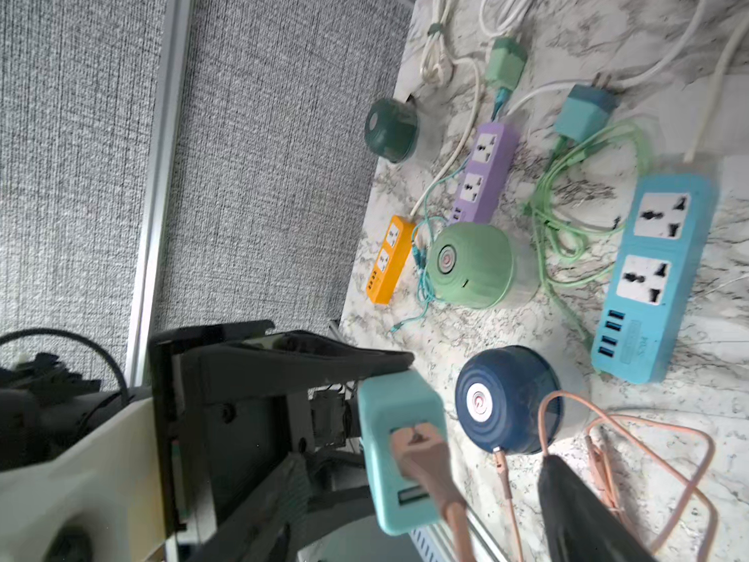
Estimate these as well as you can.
[request] right shift needed to reach the teal adapter located at x=590, y=104? Answer yes or no.
[reply] yes
[request] The gripper needs to line up with the blue power strip located at x=673, y=206; what side-to-side move does that take?
[reply] 19.7 centimeters to the right
[request] State the up/down offset of the teal adapter located at x=590, y=104 from the gripper's pointing line in the gripper's frame.
[reply] 9.0 centimeters up
[request] Is the teal adapter located at x=590, y=104 still farther away than 10 centimeters along the line the tool tip is pointing? Answer yes or no.
[reply] yes
